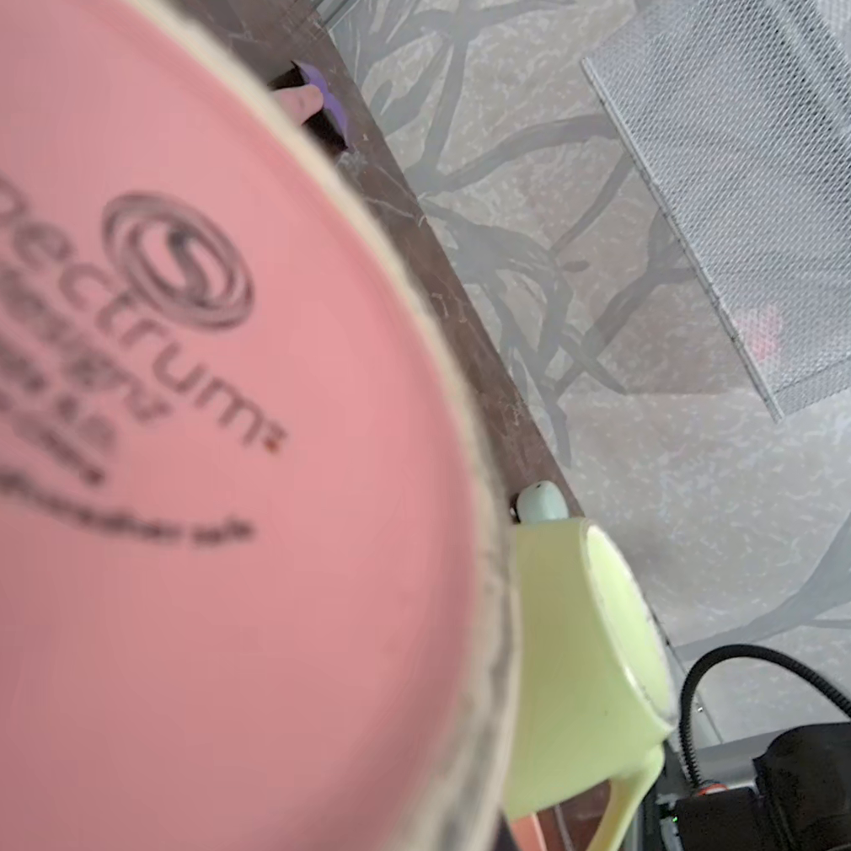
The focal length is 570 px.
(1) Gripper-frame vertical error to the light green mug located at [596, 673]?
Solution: Move 1.1 in down.
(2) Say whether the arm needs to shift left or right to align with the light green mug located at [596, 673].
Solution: My answer: right.
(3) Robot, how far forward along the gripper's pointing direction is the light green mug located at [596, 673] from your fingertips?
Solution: About 1.6 in along the axis.
